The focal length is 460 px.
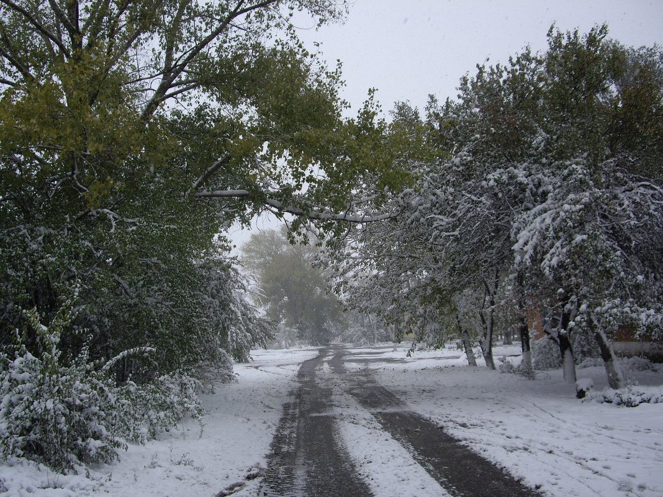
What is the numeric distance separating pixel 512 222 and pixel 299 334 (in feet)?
189

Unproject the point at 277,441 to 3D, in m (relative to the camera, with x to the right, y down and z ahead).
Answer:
(-0.90, 3.23, 7.75)

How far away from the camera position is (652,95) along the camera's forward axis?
10164 millimetres

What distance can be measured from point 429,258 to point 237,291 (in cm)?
948

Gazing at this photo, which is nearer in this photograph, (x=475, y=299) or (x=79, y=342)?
(x=79, y=342)

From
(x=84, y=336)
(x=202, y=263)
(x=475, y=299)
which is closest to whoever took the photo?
(x=84, y=336)

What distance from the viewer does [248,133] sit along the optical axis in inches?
376

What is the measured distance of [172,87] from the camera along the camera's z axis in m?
11.0

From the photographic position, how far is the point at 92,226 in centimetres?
859

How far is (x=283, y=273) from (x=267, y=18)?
51.8 m

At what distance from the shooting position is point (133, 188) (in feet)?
29.4

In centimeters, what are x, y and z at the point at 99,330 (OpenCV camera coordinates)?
(-471, 166, 938)

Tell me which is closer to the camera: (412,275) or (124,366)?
(124,366)

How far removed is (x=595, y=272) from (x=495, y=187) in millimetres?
2646

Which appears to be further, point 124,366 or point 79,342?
point 124,366

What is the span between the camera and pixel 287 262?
6344 centimetres

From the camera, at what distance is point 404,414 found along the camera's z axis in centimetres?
970

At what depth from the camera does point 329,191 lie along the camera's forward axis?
9930 millimetres

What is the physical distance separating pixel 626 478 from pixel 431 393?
26.6ft

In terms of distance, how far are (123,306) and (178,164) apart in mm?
3802

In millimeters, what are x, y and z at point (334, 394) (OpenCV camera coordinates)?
(97, 4174, 13195)

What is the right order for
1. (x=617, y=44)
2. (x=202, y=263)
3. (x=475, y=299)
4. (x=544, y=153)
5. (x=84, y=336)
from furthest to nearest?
(x=617, y=44)
(x=475, y=299)
(x=202, y=263)
(x=544, y=153)
(x=84, y=336)

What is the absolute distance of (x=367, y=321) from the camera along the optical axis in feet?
217
